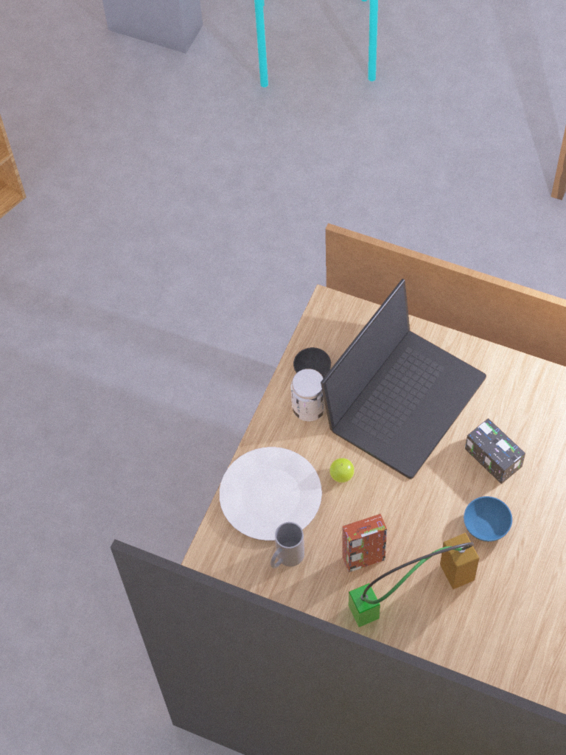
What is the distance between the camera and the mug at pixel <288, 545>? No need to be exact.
3.5m
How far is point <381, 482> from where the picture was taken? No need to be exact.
3.5m
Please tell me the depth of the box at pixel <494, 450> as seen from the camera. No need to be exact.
3.5m
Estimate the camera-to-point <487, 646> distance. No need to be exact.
3.3m
